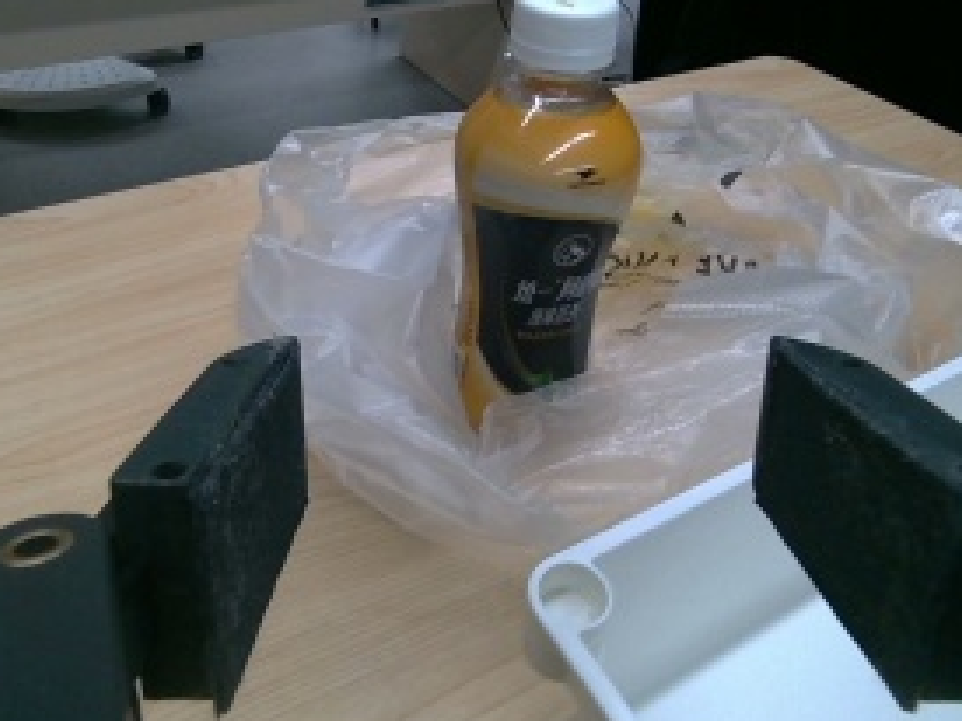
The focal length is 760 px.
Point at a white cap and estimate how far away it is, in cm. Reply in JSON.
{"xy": [568, 15], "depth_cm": 20.2}
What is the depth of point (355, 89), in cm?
194.8
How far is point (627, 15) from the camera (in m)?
1.863
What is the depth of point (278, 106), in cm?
184.8
